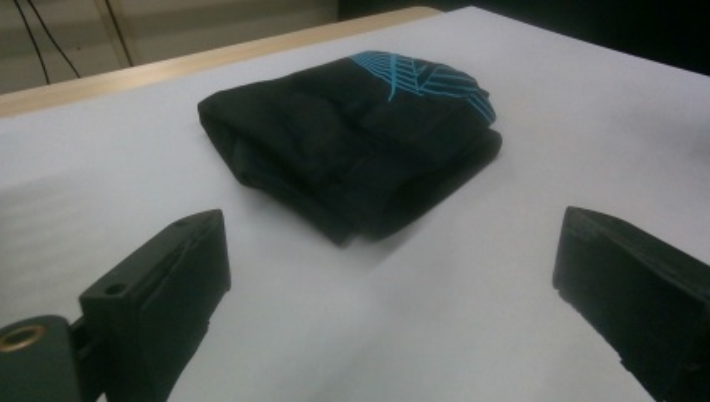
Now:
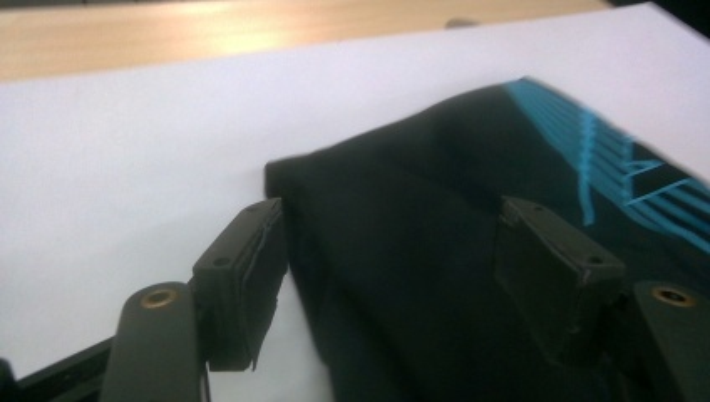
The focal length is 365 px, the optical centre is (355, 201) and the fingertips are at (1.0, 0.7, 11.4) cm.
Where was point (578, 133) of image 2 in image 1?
[389, 67]
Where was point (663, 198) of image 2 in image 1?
[432, 81]
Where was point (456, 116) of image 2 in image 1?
[313, 70]
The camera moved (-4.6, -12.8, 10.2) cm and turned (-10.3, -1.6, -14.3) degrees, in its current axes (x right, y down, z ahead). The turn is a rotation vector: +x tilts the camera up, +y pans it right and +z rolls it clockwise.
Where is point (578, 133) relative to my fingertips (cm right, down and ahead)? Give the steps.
In image 1: (389, 67)
Lens distortion: small
Corrected for the turn = (389, 67) rotated by (10.3, 1.6, 14.3) degrees = (446, 2)
Shift in x = 446 - 578 = -132 px
Pixels from centre = 446 - 355 = 91 px
Depth = (focal length * move right - pixels from centre * move ahead) / shift = (365 * (-4.6) - 91 * 10.2) / (-132) = (-1679 - 928.2) / (-132) = -2607.2 / (-132) = 19.8 cm
Right of the camera = (x - centre x) * depth / focal length = (578 - 355) * 19.8 / 365 = 12.1 cm
Down from the camera = (y - centre y) * depth / focal length = (133 - 201) * 19.8 / 365 = -3.7 cm
From the fingertips = (right, down, depth) - fingertips = (12.1, -3.7, 19.8) - (1.0, 0.7, 11.4) = (11.1, -4.4, 8.4) cm
Between the fingers? no
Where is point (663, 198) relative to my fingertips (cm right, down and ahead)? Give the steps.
In image 1: (432, 81)
Lens distortion: small
Corrected for the turn = (432, 81) rotated by (10.3, 1.6, 14.3) degrees = (487, 29)
Shift in x = 487 - 663 = -176 px
Pixels from centre = 487 - 355 = 132 px
Depth = (focal length * move right - pixels from centre * move ahead) / shift = (365 * (-4.6) - 132 * 10.2) / (-176) = (-1679 - 1346.4) / (-176) = -3025.4 / (-176) = 17.2 cm
Right of the camera ≈ 14.7 cm
Down from the camera ≈ -0.1 cm
From the fingertips = (right, down, depth) - fingertips = (14.7, -0.1, 17.2) - (1.0, 0.7, 11.4) = (13.7, -0.8, 5.8) cm
Between the fingers? no
